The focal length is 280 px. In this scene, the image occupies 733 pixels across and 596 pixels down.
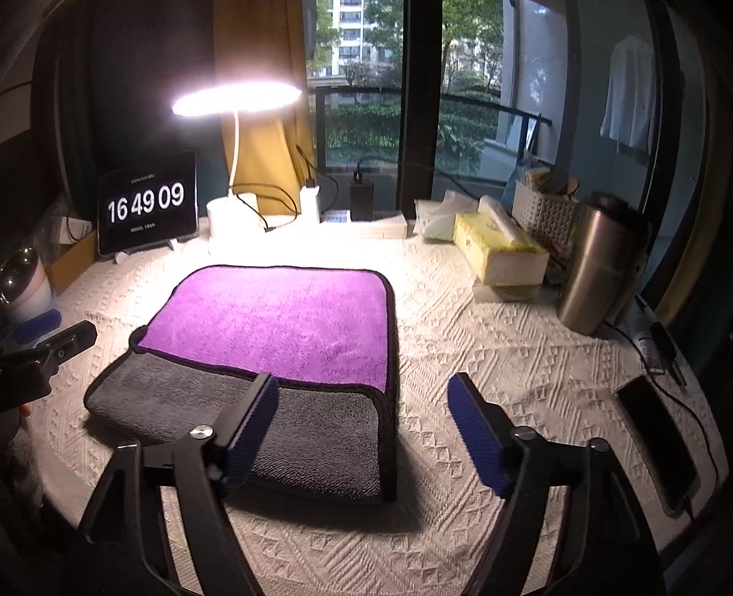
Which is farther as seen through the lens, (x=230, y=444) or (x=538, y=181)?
(x=538, y=181)

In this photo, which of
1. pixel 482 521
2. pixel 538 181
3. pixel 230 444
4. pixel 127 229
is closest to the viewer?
pixel 230 444

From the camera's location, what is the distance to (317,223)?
1.487 feet

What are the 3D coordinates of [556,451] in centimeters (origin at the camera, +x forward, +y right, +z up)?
(6.2, 6.0, -4.7)

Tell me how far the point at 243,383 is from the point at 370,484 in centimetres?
14.0

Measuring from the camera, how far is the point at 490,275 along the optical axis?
1.024 feet

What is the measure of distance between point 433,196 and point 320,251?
0.33 metres

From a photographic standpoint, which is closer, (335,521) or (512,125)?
(335,521)

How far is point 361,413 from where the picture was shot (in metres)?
0.20

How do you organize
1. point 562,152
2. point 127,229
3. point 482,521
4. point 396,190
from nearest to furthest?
point 482,521, point 127,229, point 396,190, point 562,152

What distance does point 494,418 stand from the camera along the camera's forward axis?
80mm

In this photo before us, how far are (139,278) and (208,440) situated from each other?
0.45 meters

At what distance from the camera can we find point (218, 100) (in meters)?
0.23

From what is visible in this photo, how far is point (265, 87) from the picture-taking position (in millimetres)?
242

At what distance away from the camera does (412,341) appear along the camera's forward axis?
28.2cm

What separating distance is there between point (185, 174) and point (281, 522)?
0.57 metres

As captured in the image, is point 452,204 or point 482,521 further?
point 452,204

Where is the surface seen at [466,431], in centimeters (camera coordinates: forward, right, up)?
(9.2, 3.9, -4.9)

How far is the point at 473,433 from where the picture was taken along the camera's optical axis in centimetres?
8.6

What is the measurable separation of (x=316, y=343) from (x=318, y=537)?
0.18 m

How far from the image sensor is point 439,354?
0.878 ft

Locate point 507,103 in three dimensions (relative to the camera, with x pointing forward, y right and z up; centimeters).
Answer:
(194.5, 137.8, 186.0)

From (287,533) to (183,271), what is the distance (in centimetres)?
39.4
